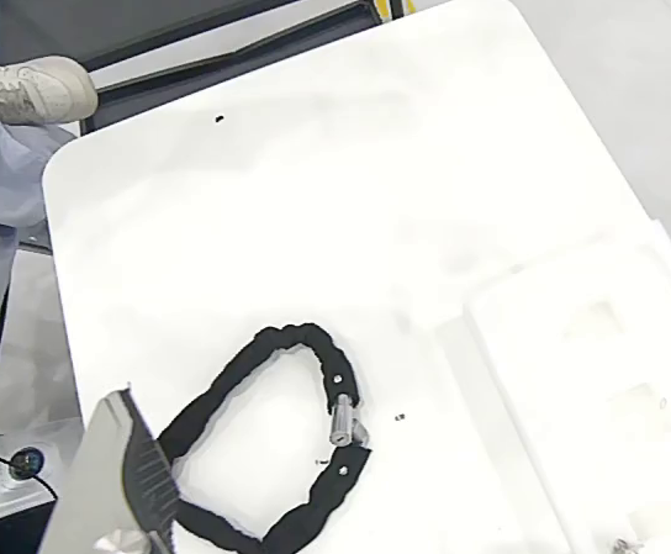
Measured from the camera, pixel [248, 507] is 20.9 inches away.
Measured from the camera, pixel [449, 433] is 20.3 inches away.
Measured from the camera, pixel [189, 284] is 25.8 inches away.
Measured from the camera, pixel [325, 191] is 26.4 inches away.
